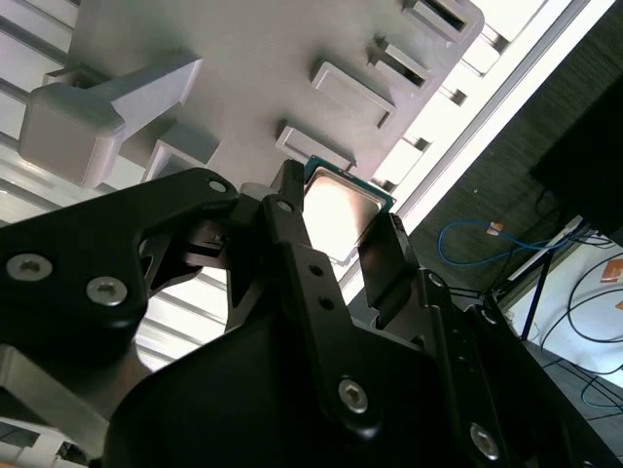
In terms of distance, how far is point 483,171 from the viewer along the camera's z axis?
1.193 metres

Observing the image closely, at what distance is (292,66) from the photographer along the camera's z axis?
250mm

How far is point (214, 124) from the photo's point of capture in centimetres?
26.9

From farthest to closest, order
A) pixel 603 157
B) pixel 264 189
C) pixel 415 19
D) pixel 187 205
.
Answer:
pixel 603 157 → pixel 415 19 → pixel 264 189 → pixel 187 205

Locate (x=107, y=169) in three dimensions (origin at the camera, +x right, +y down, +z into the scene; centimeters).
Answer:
(-7.8, -2.4, 14.6)

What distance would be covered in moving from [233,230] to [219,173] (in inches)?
7.53

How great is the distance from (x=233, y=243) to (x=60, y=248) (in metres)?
0.047

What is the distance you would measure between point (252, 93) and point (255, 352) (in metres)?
0.222

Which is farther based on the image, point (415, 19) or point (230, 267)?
point (415, 19)

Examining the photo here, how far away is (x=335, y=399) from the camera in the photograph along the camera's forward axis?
6.2 centimetres

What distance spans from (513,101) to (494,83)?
0.020m

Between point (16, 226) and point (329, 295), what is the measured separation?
6.1cm

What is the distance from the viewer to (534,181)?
120.7cm

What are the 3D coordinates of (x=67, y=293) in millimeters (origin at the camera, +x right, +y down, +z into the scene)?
(-39, 10, 62)

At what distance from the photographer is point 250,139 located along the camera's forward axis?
0.902 ft

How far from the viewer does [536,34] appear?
24.5cm

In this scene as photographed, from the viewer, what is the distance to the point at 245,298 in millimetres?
102

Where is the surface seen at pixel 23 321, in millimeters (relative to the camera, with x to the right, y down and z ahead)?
(-44, 14, 58)

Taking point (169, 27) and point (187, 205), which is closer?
point (187, 205)

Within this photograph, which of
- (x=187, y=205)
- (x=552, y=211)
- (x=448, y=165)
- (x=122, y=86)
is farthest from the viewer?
(x=552, y=211)

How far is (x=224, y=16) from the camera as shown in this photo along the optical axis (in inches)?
9.25

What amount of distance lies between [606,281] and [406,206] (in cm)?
129.3

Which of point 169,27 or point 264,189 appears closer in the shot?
point 264,189
